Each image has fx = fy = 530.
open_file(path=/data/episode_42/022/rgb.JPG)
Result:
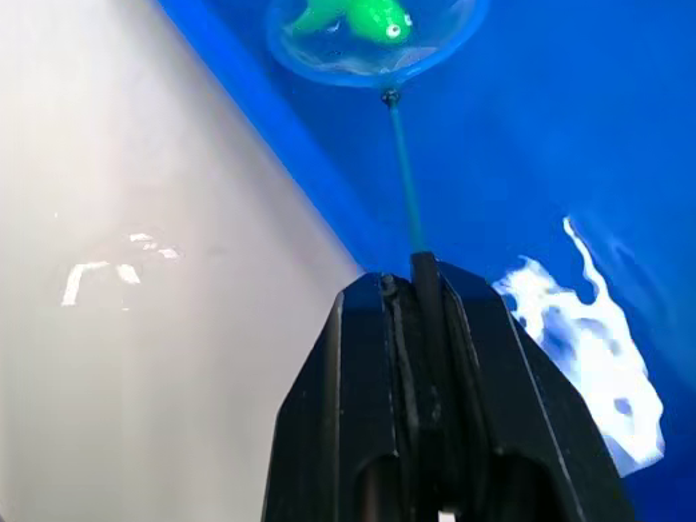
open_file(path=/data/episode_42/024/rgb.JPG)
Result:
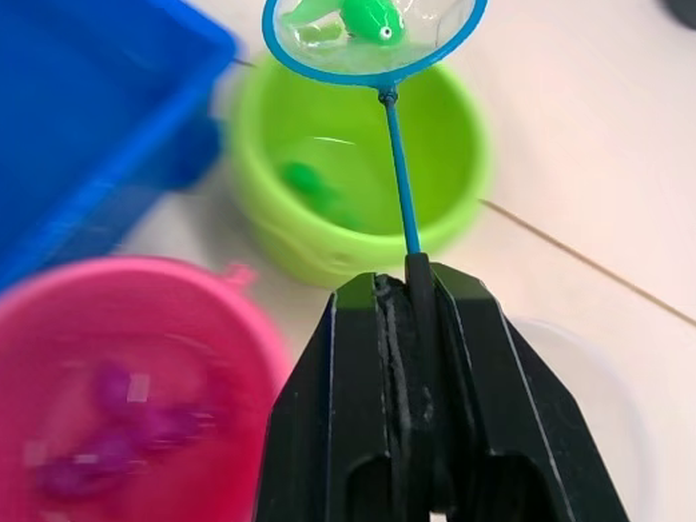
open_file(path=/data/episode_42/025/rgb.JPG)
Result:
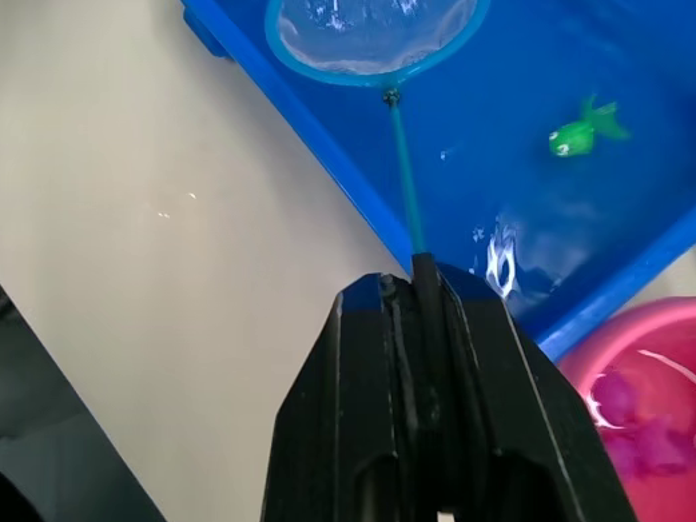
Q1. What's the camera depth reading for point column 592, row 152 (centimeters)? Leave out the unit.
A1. 23.6

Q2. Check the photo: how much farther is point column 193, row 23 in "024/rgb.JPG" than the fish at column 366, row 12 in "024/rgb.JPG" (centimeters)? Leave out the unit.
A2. 5.4

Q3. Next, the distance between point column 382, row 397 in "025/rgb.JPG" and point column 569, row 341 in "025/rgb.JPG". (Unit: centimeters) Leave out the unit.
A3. 13.9

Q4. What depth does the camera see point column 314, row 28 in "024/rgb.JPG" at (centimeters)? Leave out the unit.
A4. 17.7

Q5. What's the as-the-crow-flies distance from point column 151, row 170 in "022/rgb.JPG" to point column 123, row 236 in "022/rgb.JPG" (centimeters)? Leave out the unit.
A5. 2.6

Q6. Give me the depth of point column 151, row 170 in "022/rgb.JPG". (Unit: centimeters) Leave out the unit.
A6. 19.4

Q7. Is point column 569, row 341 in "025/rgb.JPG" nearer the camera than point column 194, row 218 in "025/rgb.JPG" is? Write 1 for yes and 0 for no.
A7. 1

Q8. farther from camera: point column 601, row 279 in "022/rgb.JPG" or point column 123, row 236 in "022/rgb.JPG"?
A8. point column 123, row 236 in "022/rgb.JPG"

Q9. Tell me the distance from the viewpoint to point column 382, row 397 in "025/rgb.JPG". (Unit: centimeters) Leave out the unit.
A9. 6.1

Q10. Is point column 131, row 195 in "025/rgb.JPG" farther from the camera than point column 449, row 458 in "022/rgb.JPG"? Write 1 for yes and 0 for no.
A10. 1

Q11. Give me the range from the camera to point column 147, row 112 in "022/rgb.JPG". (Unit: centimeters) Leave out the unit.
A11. 19.7

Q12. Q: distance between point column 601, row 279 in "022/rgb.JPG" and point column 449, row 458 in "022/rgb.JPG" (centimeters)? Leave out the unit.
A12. 12.1

